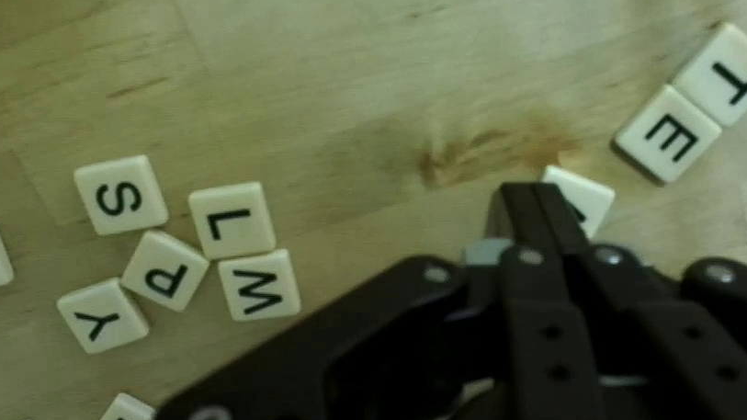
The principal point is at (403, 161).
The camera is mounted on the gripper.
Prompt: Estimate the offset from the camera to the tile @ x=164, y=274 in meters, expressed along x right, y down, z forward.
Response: [-0.064, 0.030, 0.179]

